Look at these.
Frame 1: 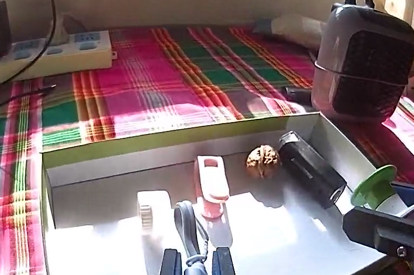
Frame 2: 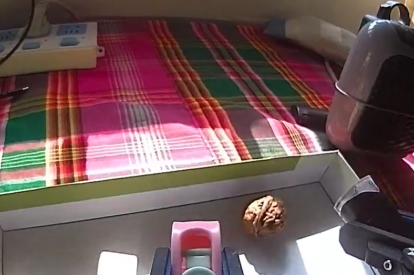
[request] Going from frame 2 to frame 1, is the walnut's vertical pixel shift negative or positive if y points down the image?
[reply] negative
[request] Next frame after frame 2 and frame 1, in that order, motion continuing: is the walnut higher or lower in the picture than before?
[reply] higher
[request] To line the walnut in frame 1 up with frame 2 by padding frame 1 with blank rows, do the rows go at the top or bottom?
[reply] top
